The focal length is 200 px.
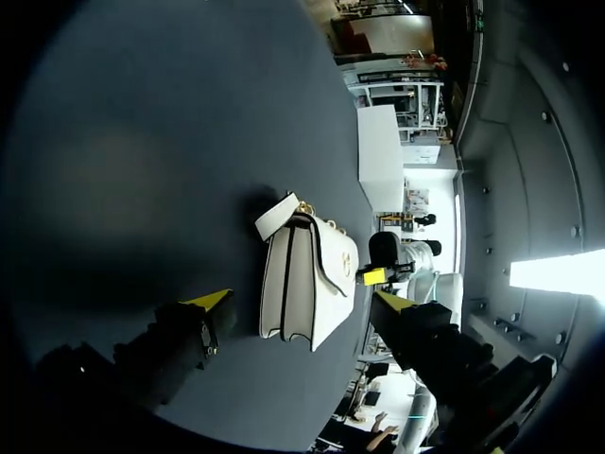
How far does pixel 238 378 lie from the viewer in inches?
6.38

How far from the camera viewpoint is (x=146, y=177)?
3.75 inches

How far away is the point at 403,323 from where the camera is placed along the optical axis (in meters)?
0.070

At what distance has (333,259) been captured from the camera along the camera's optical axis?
0.712ft

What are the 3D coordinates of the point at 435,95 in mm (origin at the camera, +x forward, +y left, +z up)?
(2205, -2184, 2138)

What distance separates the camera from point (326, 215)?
0.368m

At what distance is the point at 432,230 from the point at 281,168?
535.7cm

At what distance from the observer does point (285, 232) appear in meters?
0.197

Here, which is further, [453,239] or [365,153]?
[453,239]

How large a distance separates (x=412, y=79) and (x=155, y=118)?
3.395 metres

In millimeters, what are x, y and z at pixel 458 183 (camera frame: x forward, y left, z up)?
(3978, -4113, 1114)

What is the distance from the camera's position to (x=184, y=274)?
4.90 inches

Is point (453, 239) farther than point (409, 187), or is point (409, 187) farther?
point (409, 187)

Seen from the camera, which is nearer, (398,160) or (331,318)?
(331,318)

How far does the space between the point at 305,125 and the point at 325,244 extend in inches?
7.83

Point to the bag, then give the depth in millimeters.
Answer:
(307, 279), 180 millimeters

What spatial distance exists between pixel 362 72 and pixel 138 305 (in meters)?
3.543

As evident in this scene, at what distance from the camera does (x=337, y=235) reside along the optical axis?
0.791ft
